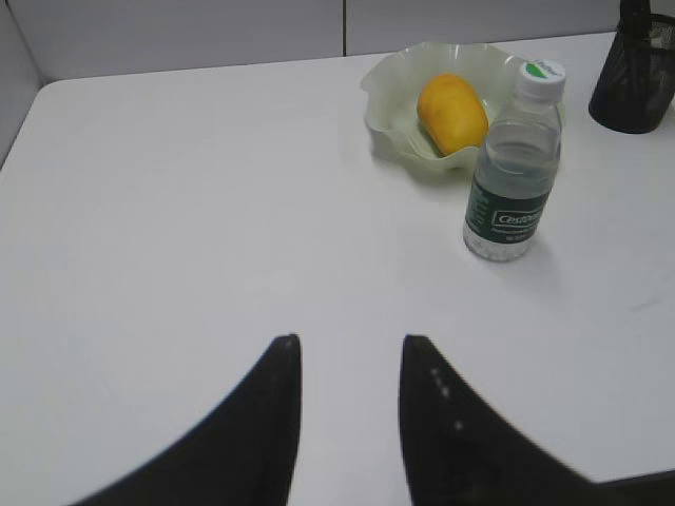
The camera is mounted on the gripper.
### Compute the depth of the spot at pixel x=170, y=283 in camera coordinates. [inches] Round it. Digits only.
18

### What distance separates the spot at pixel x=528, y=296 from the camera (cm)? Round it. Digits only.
43

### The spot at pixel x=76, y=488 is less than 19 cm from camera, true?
No.

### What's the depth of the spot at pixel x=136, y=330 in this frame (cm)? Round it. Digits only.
42

